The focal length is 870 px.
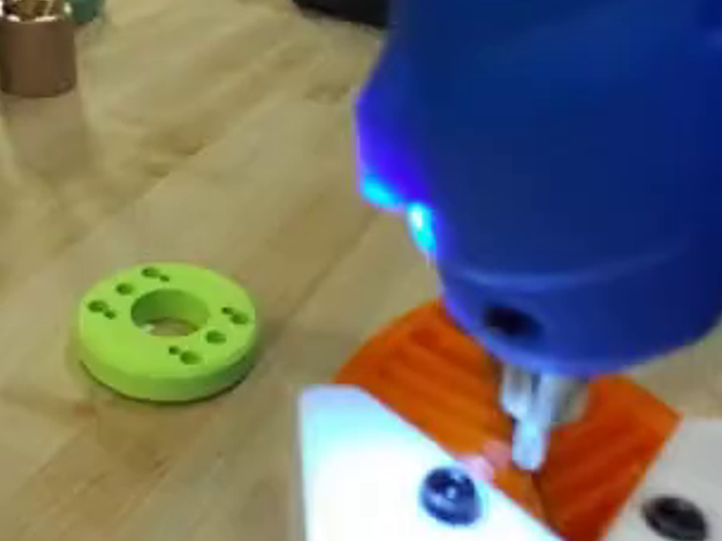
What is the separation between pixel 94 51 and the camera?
28.19 inches

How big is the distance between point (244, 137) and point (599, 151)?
0.54 m

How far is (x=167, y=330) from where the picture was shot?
16.82 inches

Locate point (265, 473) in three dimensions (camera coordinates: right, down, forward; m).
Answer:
(-0.041, 0.087, 0.367)

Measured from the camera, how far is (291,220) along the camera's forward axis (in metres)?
0.54

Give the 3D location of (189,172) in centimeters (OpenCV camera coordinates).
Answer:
(-11.4, -6.5, 56.6)

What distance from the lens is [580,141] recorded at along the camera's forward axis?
99 mm

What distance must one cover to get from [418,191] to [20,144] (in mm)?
521

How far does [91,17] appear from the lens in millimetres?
767

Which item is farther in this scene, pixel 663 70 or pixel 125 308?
pixel 125 308

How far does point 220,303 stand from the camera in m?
0.42

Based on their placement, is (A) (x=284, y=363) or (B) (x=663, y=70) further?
(A) (x=284, y=363)

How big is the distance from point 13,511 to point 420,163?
284 millimetres

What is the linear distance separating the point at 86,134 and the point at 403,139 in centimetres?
52.6

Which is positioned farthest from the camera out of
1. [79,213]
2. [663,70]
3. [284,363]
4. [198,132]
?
[198,132]

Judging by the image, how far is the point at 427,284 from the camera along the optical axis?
0.50 meters

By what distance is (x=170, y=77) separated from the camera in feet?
2.26

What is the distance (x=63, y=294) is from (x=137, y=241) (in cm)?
6.3

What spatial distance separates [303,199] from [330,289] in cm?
9.7

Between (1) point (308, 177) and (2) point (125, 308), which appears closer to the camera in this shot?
(2) point (125, 308)

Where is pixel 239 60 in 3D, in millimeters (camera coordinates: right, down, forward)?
(-104, -178, 734)

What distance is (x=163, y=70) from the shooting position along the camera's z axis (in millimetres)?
700

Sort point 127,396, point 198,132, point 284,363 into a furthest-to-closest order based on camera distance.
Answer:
point 198,132 > point 284,363 > point 127,396
